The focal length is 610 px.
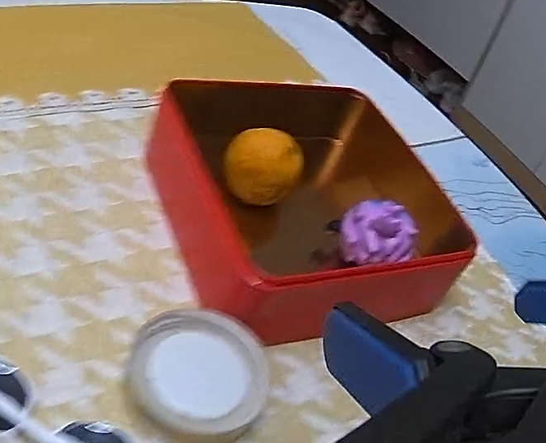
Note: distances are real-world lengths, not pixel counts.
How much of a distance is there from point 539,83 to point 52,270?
6.877 feet

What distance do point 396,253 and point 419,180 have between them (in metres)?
0.09

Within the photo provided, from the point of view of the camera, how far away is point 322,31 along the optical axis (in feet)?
2.42

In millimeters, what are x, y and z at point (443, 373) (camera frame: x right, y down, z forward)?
(29, 25, 96)

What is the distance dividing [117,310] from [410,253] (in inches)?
7.66

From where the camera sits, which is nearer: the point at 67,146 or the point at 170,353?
the point at 170,353

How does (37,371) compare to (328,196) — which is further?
(328,196)

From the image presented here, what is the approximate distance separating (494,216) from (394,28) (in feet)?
7.30

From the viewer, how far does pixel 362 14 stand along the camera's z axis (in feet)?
8.86

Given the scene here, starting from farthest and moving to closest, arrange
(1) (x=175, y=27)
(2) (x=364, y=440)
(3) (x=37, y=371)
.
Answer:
(1) (x=175, y=27)
(3) (x=37, y=371)
(2) (x=364, y=440)

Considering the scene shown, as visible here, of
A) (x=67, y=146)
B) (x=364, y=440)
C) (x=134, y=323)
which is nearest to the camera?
(x=364, y=440)

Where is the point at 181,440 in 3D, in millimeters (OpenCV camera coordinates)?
(-42, 112, 296)

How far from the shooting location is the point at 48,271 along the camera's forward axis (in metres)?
0.35

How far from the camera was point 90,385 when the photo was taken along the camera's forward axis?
30.9 centimetres

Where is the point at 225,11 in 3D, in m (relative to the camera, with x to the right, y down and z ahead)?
(-0.050, -0.241, 0.680)

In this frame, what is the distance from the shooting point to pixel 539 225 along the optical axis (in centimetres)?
59.2

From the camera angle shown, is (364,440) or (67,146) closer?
(364,440)

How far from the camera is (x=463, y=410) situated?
88mm

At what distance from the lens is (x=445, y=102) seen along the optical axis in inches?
94.85

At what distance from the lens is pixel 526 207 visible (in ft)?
1.99

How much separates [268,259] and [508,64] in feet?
6.63

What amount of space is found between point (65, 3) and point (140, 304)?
374mm

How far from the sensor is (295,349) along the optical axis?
14.78 inches
